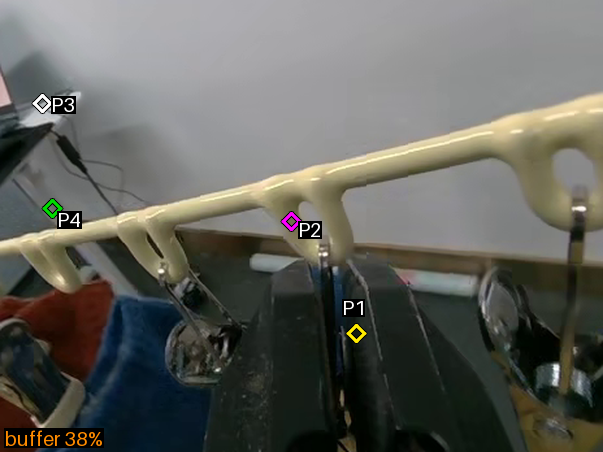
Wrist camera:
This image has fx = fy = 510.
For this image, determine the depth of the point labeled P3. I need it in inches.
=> 41.3 in
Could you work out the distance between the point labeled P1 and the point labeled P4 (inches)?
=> 42.2 in
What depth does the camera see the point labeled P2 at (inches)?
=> 4.0 in
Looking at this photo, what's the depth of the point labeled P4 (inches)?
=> 39.9 in
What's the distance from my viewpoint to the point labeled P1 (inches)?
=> 3.1 in
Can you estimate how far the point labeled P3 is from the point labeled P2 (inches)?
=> 44.4 in
